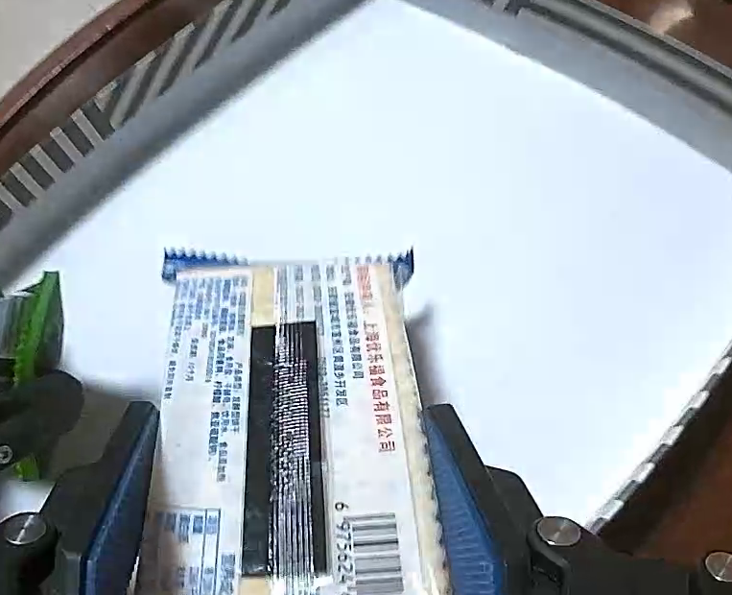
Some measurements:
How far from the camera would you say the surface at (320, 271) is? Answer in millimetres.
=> 144 mm
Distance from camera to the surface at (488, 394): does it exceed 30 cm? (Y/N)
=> N
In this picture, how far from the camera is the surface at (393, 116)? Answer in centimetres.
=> 21.5 cm
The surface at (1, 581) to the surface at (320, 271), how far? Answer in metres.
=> 0.101 m
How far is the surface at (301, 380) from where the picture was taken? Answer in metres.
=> 0.122 m
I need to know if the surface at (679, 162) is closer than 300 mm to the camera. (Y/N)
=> Y
